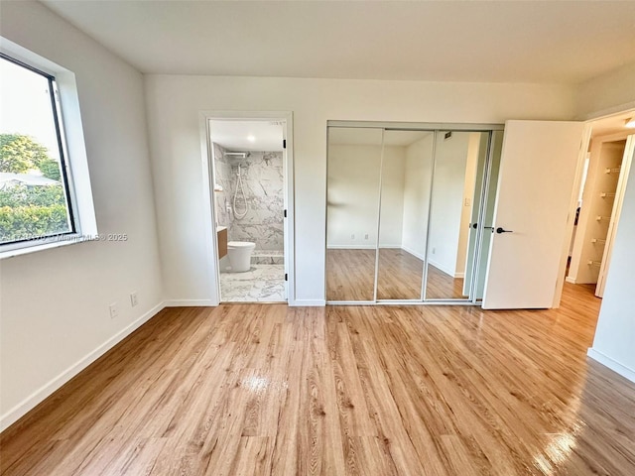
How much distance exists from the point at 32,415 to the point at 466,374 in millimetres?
2789

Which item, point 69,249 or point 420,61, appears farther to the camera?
point 420,61

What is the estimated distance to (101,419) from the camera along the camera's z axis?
145 cm

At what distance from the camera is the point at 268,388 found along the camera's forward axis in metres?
1.70

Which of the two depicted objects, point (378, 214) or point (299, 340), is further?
point (378, 214)

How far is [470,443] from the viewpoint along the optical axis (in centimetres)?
133

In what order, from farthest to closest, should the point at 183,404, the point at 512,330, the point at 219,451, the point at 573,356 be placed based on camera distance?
the point at 512,330 → the point at 573,356 → the point at 183,404 → the point at 219,451

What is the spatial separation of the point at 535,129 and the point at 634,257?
1.42 m

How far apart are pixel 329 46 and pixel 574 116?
275cm

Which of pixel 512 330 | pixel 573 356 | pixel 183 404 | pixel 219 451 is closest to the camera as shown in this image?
pixel 219 451

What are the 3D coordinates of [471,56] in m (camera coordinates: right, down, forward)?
(1.27, -1.50, 2.08)

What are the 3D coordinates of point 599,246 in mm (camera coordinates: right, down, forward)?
(4166, 124, 3721)

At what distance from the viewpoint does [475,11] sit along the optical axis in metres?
1.55

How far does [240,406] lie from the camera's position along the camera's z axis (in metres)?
1.55

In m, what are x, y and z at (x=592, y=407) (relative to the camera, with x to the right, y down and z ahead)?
(1.73, 1.07, 1.59)

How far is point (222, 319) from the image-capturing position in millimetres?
2625

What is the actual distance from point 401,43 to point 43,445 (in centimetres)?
331

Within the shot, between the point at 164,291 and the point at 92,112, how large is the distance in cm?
183

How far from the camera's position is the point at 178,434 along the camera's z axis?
136 centimetres

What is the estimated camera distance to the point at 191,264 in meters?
2.84

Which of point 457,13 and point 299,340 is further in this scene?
point 299,340

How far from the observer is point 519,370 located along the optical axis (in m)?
1.92

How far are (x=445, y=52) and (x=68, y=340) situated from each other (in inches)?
139
